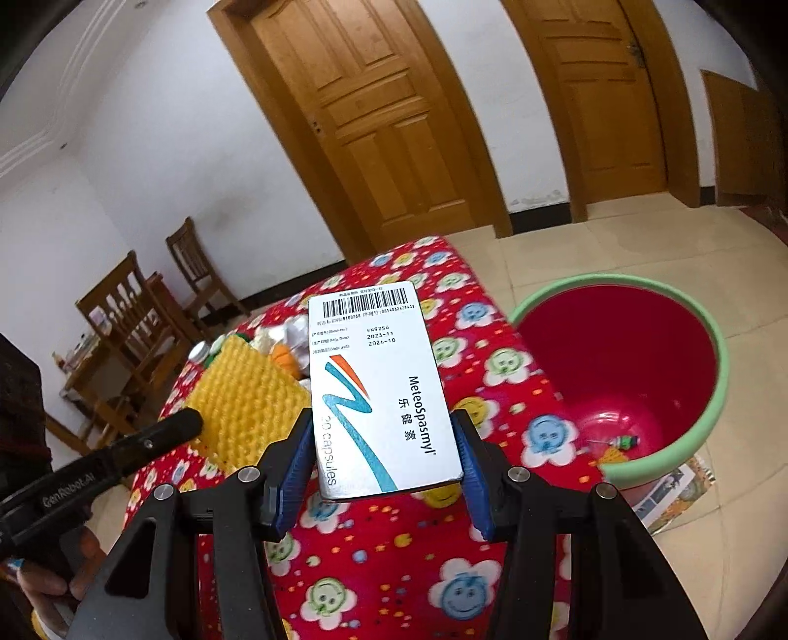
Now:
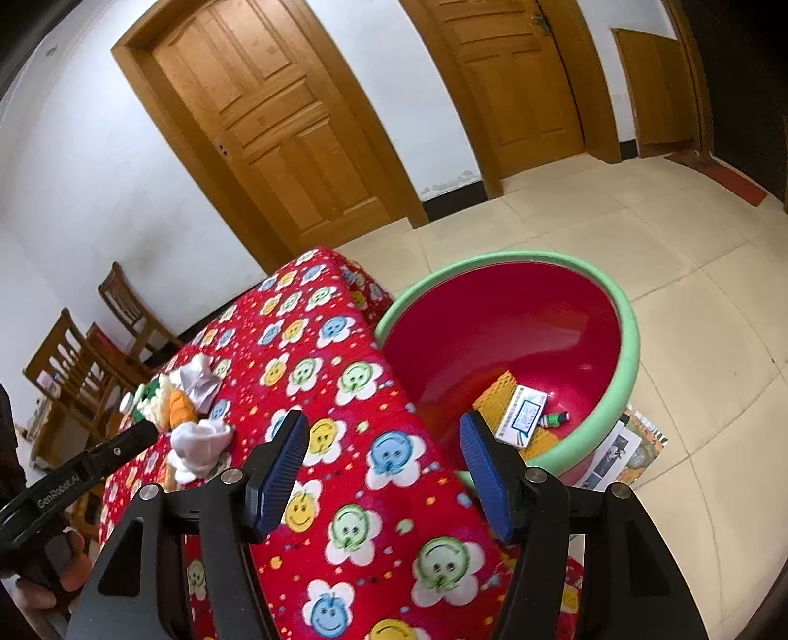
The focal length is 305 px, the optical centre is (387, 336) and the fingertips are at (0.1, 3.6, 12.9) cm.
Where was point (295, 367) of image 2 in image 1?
[434, 343]
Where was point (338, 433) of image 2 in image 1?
[489, 412]
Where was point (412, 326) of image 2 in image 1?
[532, 328]
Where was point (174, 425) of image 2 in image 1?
[276, 380]
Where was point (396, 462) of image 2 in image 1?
[553, 442]
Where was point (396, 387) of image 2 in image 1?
[545, 376]
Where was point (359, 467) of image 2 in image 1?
[516, 445]
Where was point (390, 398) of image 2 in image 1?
[543, 385]
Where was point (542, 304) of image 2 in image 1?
[639, 333]
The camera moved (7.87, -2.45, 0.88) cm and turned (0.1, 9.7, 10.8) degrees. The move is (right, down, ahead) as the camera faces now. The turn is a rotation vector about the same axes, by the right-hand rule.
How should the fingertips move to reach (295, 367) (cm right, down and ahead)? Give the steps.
Same point in image 1: (434, 343)
Lens distortion: small
Corrected for the turn = (434, 343) rotated by (-0.1, -9.7, -10.8) degrees = (383, 339)
Parallax in x = 383 - 295 = 88 px
Pixels from centre = 383 - 387 = -4 px
Depth = (focal length * move right - pixels from centre * move ahead) / parallax = (305 * 7.87 - (-4) * 0.88) / 88 = (2400.35 - (-3.52)) / 88 = 2403.87 / 88 = 27.3 cm
Right of the camera ~ -8.5 cm
Down from the camera ~ 2.8 cm
From the fingertips = (right, down, depth) - fingertips = (-8.5, 2.8, 27.3) - (0.1, 3.6, 12.9) = (-8.6, -0.8, 14.4) cm
Between the fingers? no
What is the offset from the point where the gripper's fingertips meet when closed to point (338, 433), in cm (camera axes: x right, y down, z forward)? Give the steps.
Same point in image 1: (489, 412)
Lens distortion: too large to triangulate
Estimated depth ~ 19.8 cm
Right of the camera ~ -3.3 cm
Down from the camera ~ 6.6 cm
From the fingertips = (right, down, depth) - fingertips = (-3.3, 6.6, 19.8) - (0.1, 3.6, 12.9) = (-3.4, 3.0, 6.9) cm
Between the fingers? no
